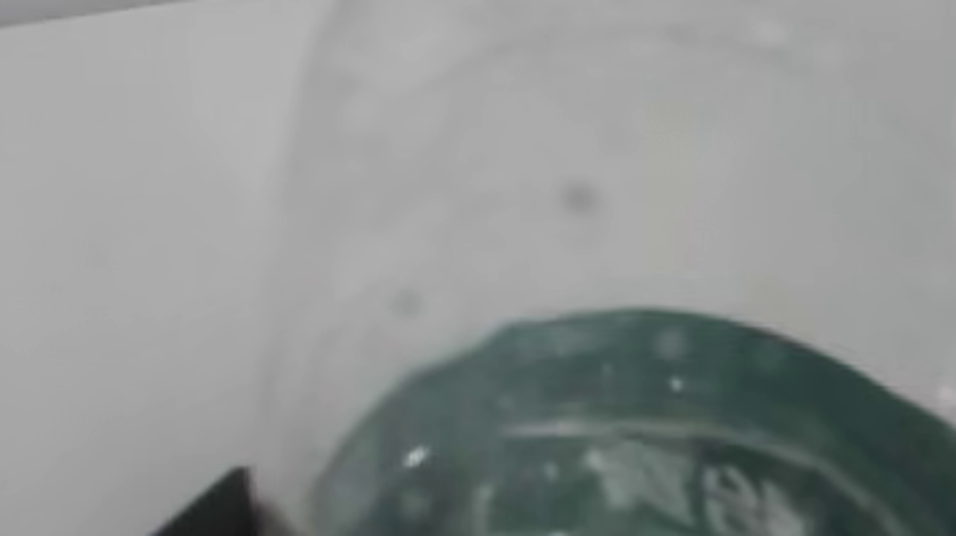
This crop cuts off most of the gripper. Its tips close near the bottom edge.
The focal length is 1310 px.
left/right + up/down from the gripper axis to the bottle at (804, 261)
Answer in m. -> 0.029 meters right, then 0.036 meters down
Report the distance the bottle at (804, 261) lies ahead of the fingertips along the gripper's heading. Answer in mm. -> 139 millimeters
